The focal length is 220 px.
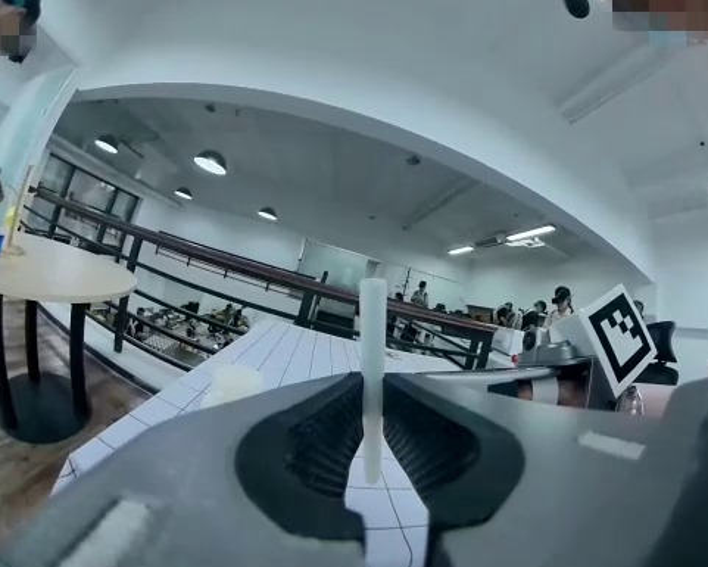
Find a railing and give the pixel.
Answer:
(187, 261)

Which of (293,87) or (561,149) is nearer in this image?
(293,87)

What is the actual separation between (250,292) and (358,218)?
3.874 m

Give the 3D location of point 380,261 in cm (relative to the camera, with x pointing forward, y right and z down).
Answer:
(537.2, 64.7, -54.0)

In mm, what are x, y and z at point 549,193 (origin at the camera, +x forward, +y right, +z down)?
(1438, 1708, -767)

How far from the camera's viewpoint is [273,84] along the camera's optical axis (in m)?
1.197

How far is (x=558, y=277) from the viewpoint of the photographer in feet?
13.004

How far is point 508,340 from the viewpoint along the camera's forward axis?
180.1 cm

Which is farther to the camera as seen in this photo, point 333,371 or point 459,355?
point 459,355

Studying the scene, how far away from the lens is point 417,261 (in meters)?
5.474

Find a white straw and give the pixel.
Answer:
(374,365)

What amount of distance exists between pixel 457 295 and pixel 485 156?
476.5 cm

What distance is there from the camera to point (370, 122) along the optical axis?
4.327 feet

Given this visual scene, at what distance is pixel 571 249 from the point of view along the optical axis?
373.6 cm

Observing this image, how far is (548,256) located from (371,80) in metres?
5.562

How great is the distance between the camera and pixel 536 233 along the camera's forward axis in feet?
11.393

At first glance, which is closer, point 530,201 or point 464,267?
point 530,201

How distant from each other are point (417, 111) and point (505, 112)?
94.7cm

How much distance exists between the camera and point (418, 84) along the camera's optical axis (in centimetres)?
132.6
